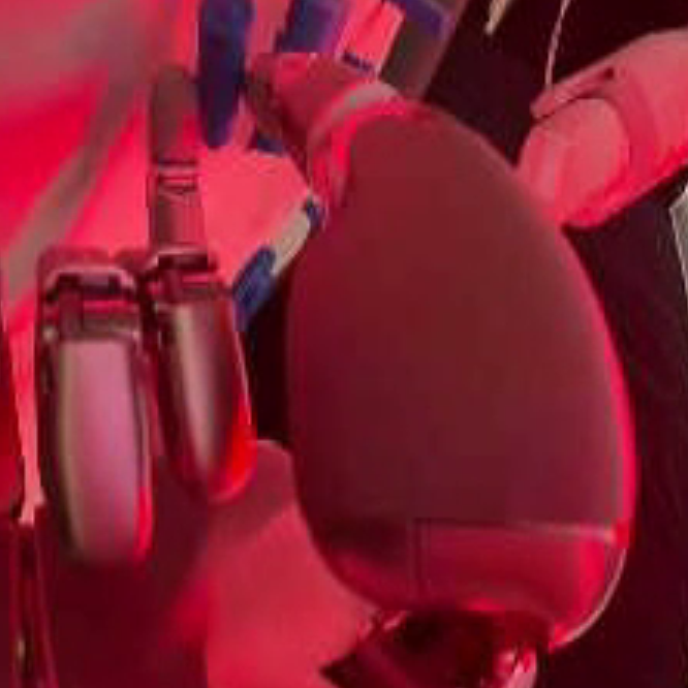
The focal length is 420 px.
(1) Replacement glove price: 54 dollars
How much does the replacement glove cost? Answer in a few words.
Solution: 54 dollars
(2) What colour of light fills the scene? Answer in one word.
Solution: Red
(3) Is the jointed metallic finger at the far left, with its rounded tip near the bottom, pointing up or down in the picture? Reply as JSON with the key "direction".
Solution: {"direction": "down"}
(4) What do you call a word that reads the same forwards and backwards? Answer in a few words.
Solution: A palindrome
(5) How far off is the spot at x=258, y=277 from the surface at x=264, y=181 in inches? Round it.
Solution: approx. 4 in
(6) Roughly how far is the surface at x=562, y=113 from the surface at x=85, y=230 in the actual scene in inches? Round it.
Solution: approx. 17 in
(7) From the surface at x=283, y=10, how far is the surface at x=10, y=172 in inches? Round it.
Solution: approx. 4 in
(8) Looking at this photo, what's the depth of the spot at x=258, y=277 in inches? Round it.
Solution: approx. 14 in
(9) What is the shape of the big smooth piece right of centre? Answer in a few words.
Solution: Rounded, like an egg
